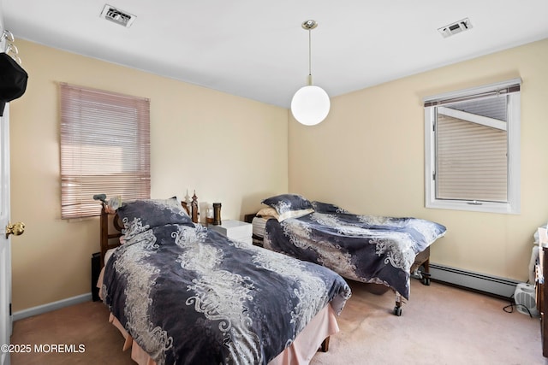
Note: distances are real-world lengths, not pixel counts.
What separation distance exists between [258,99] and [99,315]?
11.1 feet

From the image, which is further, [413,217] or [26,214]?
[413,217]

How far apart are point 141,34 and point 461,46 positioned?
303 cm

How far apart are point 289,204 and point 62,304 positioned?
2.67m

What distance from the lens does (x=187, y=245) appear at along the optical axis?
227 centimetres

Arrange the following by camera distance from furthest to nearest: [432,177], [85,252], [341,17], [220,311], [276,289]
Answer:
[432,177]
[85,252]
[341,17]
[276,289]
[220,311]

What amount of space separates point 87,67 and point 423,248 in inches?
150

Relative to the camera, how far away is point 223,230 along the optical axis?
309cm

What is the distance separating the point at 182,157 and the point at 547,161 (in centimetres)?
384

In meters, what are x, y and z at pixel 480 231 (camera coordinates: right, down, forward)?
(2.25, 0.53, 2.78)

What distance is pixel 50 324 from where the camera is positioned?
2.21m

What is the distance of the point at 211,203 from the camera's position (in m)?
3.55

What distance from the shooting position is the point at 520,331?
209 cm

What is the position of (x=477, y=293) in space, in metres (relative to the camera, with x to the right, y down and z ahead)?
(2.19, 1.20, 2.75)

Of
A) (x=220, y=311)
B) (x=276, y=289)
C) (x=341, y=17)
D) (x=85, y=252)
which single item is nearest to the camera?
(x=220, y=311)

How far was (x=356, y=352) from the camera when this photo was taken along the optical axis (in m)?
1.86

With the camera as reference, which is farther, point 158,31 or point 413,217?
point 413,217

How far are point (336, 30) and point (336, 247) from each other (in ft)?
6.66

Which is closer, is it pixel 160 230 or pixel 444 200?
pixel 160 230

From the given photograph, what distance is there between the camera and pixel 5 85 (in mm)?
884

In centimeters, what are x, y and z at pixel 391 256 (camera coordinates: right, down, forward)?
(105, 66, 227)

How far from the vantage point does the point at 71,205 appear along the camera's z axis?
98.3 inches

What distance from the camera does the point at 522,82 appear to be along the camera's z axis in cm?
250
